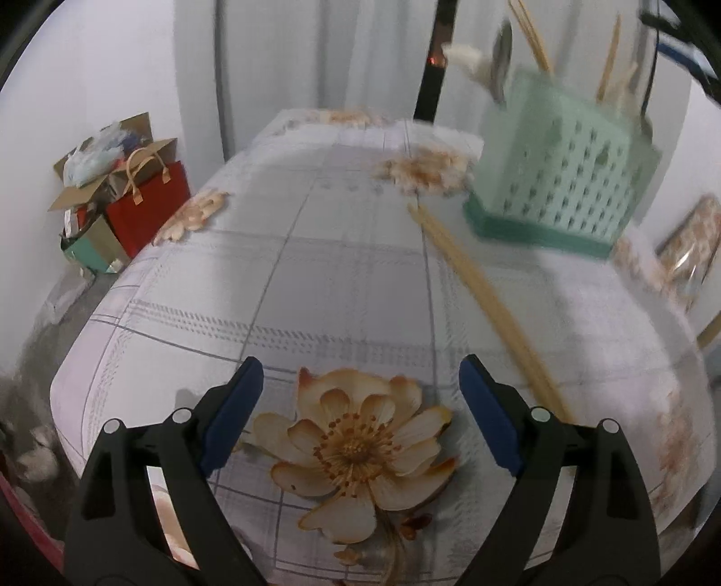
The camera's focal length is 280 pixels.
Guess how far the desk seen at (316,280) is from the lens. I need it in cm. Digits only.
17.0
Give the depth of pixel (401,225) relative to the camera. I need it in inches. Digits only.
8.5
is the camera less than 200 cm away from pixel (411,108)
Yes.
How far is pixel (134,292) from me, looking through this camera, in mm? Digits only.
149
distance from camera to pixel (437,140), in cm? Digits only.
38.4
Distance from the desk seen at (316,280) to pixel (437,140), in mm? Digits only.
345
